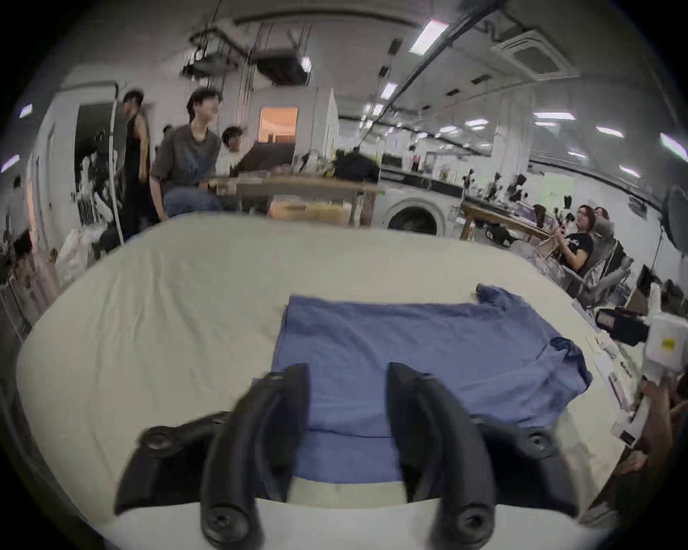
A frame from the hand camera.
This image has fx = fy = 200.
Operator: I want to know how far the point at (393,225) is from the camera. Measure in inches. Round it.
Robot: About 50 in.
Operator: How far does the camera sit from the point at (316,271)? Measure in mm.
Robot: About 505 mm.
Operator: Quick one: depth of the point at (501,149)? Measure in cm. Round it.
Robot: About 410 cm.
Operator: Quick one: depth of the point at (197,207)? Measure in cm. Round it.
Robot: About 92 cm.
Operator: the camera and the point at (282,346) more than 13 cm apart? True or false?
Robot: True.
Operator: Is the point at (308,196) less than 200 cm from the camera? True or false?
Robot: True.
